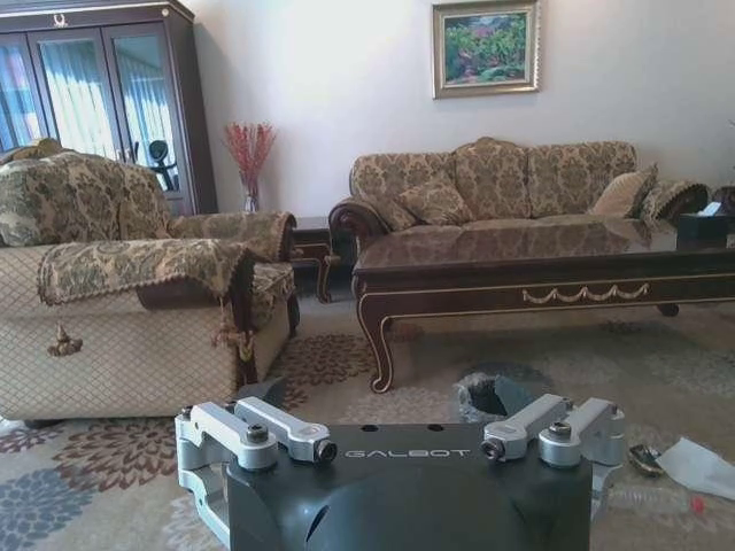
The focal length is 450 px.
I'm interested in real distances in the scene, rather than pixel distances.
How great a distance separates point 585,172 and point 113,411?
3.179 m

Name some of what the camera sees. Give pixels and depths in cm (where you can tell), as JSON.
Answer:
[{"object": "bin", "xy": [497, 396]}, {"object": "white wad", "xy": [703, 464], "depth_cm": 118.0}, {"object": "table", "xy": [541, 258], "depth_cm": 160.1}]

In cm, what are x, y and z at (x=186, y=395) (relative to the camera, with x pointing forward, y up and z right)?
(155.4, -39.1, -62.9)

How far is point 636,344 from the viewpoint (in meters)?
2.055

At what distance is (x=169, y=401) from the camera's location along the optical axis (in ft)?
5.139

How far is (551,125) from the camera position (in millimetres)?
3471

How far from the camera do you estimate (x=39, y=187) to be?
1473 millimetres

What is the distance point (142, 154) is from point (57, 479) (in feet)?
8.406

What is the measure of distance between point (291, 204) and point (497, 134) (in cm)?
172.5

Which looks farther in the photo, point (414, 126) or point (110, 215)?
point (414, 126)

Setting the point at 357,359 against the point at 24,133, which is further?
the point at 24,133

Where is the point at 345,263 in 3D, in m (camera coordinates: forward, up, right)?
(3.268, 0.133, -0.175)

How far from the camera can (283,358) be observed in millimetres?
2174

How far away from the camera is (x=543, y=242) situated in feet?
6.251

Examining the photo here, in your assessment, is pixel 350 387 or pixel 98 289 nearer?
pixel 98 289

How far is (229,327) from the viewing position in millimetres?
1397

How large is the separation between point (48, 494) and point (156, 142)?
8.633 feet

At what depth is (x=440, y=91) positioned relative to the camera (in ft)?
11.273
